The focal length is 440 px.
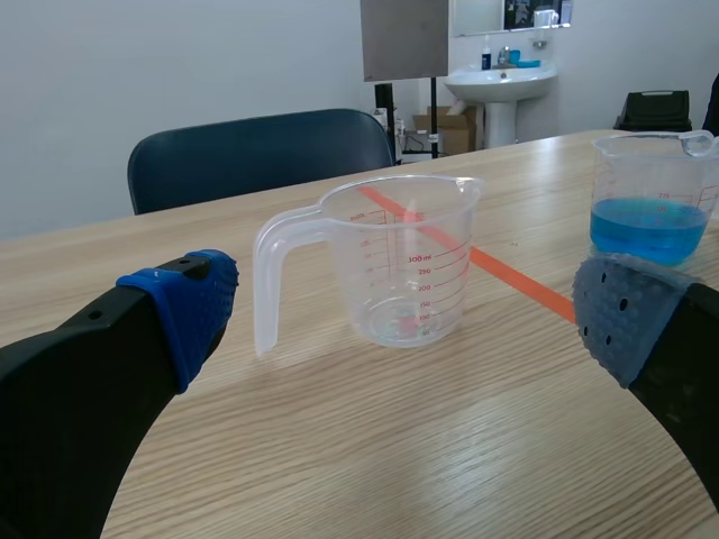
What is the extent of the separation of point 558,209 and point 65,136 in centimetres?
125.7

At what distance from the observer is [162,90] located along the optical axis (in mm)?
1397

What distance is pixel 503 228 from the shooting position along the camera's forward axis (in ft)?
1.413

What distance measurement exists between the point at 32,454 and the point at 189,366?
4.2 cm

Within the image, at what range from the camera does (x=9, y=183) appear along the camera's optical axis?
0.962 metres

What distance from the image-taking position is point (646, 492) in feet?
0.577

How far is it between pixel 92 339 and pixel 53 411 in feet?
0.040

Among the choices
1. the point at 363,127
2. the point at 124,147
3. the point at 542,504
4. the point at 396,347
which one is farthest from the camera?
the point at 124,147

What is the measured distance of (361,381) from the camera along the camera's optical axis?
0.248 metres

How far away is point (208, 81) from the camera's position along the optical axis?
4.917ft

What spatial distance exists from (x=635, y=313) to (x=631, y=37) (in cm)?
289.3

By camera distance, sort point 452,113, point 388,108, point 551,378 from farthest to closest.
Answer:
point 452,113
point 388,108
point 551,378

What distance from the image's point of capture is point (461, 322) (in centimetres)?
29.2

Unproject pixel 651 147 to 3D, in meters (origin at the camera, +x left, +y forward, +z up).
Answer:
(-0.238, 0.361, 0.107)

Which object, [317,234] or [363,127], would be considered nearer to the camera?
[317,234]

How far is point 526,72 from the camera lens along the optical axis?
235.5 centimetres

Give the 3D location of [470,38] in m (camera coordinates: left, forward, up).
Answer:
(-0.608, 2.497, 1.362)

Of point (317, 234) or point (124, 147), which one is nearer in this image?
point (317, 234)

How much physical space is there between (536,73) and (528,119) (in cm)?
32.0

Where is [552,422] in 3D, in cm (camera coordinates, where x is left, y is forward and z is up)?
(-9.1, 21.2, -7.0)

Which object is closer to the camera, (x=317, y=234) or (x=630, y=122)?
(x=317, y=234)

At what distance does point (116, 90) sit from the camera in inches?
51.26

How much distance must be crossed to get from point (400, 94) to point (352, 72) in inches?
24.12
